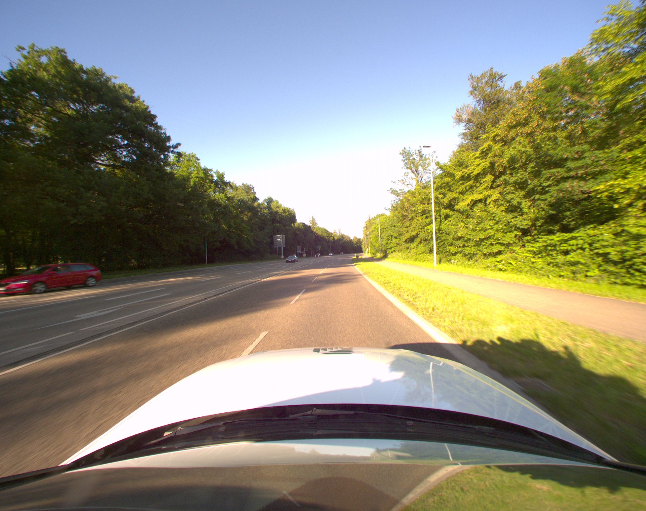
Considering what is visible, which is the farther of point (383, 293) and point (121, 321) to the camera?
point (383, 293)

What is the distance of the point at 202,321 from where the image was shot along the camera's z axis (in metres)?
6.07

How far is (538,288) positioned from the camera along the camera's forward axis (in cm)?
864

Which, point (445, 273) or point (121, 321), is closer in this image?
point (121, 321)

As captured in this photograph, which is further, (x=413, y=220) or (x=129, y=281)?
(x=413, y=220)

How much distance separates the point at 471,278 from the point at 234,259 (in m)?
45.6

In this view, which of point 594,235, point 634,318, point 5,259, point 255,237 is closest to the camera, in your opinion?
point 634,318

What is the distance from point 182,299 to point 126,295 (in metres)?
3.36

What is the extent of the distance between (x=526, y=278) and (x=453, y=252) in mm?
8194

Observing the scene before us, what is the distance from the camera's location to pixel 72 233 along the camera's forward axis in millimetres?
23048

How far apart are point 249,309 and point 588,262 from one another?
1169 cm

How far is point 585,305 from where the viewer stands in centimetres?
623

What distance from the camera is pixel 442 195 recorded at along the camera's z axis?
21608 millimetres

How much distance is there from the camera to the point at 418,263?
2513 cm

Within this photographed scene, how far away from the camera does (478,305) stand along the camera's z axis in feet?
23.2

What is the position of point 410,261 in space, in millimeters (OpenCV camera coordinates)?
(10366, 732, 28867)

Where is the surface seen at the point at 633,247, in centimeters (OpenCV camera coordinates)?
(937, -23, 718)

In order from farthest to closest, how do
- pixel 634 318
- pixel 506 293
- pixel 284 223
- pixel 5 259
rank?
pixel 284 223 > pixel 5 259 > pixel 506 293 > pixel 634 318

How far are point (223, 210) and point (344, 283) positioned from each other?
119ft

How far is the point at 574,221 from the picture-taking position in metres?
14.0

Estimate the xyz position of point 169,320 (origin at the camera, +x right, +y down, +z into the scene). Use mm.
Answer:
(-3724, 1566, 6161)

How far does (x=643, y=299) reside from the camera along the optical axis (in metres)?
6.04

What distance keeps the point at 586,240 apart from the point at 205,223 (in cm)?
2726
